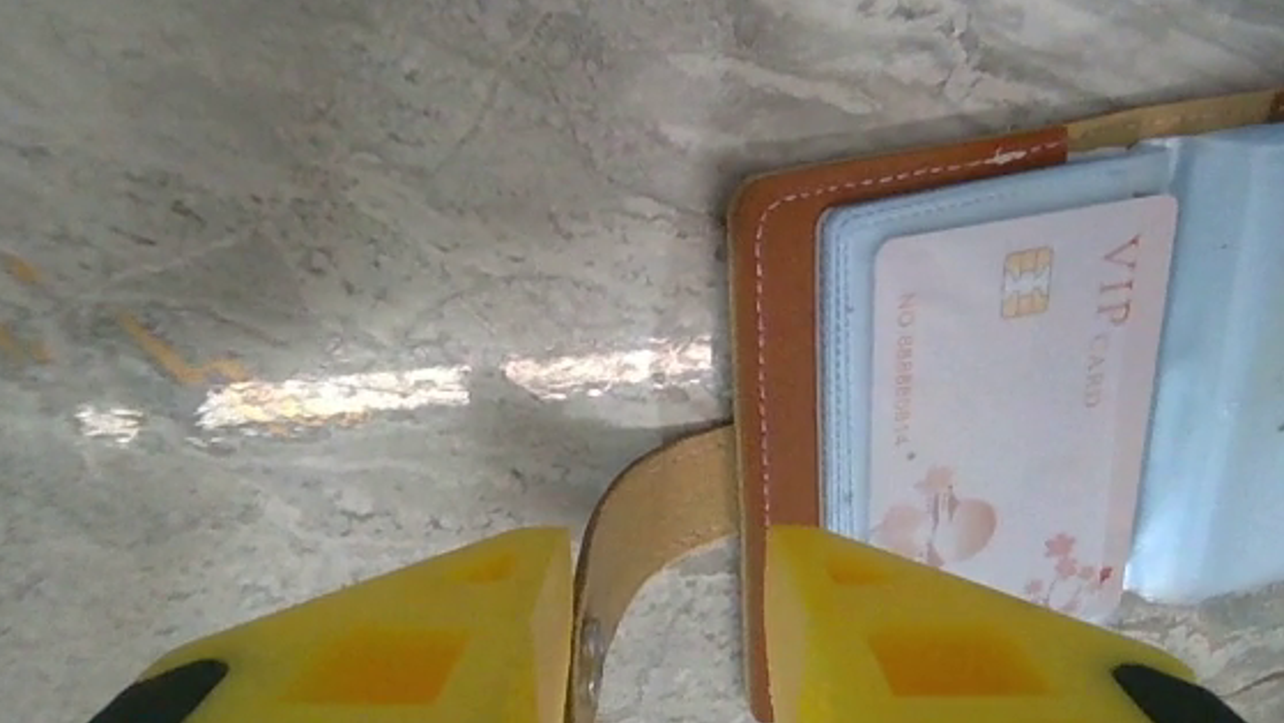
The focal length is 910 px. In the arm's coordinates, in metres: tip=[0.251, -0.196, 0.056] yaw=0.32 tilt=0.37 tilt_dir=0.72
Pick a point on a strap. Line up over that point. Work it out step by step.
Strap: pixel (673, 505)
Spot straight below the gripper: (565, 385)
Gap right in the picture ≈ 0.016 m
Gap up in the picture ≈ -0.024 m
Picture right, in the arm's axes = (cos(yaw), sin(yaw)) = (cos(0.32), sin(0.32)) = (0.949, 0.315)
Picture up, in the arm's axes = (-sin(yaw), cos(yaw)) = (-0.315, 0.949)
Move = gap right · picture right + gap up · picture up = 0.016 · (0.949, 0.315) + (-0.024) · (-0.315, 0.949) = (0.023, -0.018) m
Goal = tip + move = (0.251, -0.196) + (0.023, -0.018) = (0.274, -0.214) m
Length of the move = √(0.023² + (-0.018)²) = 0.029 m
Lined up to begin with (within 0.02 m)? 0.029 ≥ 0.02, so no
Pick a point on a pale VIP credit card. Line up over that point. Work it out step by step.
Pale VIP credit card: pixel (1015, 325)
Spot straight below the gripper: (565, 385)
Gap right in the picture ≈ 0.071 m
Gap up in the picture ≈ 0.003 m
Picture right, in the arm's axes = (cos(yaw), sin(yaw)) = (cos(0.32), sin(0.32)) = (0.949, 0.315)
Picture up, in the arm's axes = (-sin(yaw), cos(yaw)) = (-0.315, 0.949)
Move = gap right · picture right + gap up · picture up = 0.071 · (0.949, 0.315) + 0.003 · (-0.315, 0.949) = (0.066, 0.025) m
Goal = tip + move = (0.251, -0.196) + (0.066, 0.025) = (0.317, -0.171) m
Length of the move = √(0.066² + 0.025²) = 0.071 m
Lined up to begin with (within 0.02 m)? 0.071 ≥ 0.02, so no
